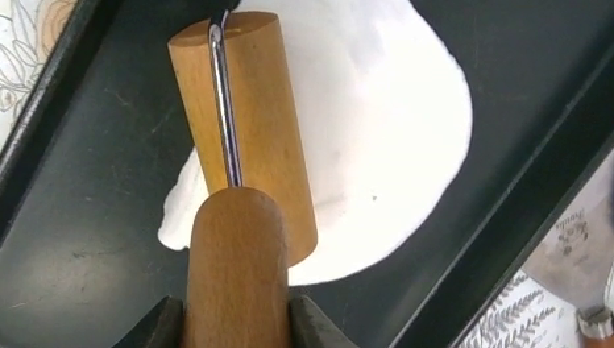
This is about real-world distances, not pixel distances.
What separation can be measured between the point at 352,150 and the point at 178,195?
0.079 m

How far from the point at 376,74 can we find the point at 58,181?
0.142 metres

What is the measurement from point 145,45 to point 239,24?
4.6 cm

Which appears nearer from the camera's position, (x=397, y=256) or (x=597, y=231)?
(x=397, y=256)

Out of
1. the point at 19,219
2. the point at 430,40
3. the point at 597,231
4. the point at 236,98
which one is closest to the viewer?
the point at 236,98

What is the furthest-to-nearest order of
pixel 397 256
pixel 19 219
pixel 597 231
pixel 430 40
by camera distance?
pixel 597 231 > pixel 397 256 > pixel 430 40 > pixel 19 219

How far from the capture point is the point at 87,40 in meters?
0.204

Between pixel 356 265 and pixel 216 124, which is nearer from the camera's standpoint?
pixel 216 124

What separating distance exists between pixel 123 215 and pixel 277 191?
0.076m

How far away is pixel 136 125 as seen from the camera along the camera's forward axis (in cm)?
23.0

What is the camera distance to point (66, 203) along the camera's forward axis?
22.9 cm

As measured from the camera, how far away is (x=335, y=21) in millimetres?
245

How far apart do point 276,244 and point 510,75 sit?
0.190m

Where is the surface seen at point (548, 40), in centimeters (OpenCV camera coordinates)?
(11.3, -6.2, 29.1)

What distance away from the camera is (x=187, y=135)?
0.239m

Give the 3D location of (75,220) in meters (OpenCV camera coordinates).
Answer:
(-0.098, 0.019, 0.233)

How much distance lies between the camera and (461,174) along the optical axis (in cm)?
29.9

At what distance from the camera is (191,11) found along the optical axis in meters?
0.225

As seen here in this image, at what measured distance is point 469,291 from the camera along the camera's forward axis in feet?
1.001

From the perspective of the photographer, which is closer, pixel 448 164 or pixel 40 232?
pixel 40 232

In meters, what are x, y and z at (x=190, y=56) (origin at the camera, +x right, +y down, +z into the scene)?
(-0.039, -0.039, 0.191)

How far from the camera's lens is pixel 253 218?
5.77 inches

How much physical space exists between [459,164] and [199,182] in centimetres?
12.1
